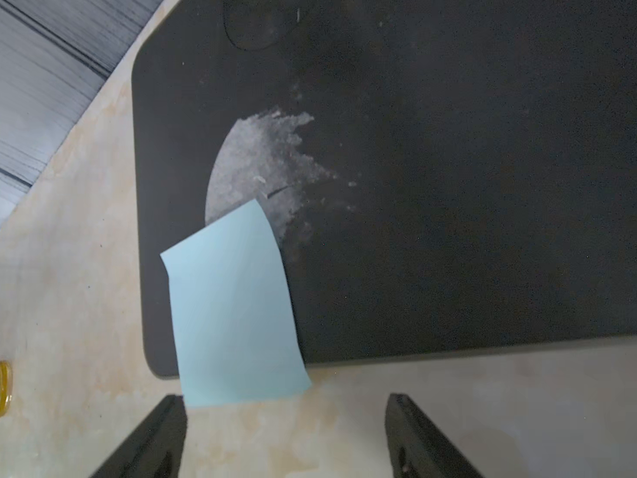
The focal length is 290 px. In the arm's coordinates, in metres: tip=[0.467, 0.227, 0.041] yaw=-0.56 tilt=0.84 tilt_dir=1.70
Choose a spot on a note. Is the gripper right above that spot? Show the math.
Note: at (238, 356)
Going straight down, the gripper lands at: (328, 382)
Gap right in the image ≈ -0.040 m
Gap up in the image ≈ 0.005 m
Image right, in the arm's axes = (cos(yaw), sin(yaw)) = (cos(-0.56), sin(-0.56)) = (0.847, -0.531)
Image up, in the arm's axes = (-sin(yaw), cos(yaw)) = (0.531, 0.847)
Move = gap right × image right + gap up × image up = -0.040 × (0.847, -0.531) + 0.005 × (0.531, 0.847) = (-0.031, 0.025) m
Target = tip + move = (0.467, 0.227) + (-0.031, 0.025) = (0.436, 0.252) m
Distance to move = √((-0.031)² + 0.025²) = 0.040 m
Lined up (within 0.02 m)? 0.040 ≥ 0.02, so no
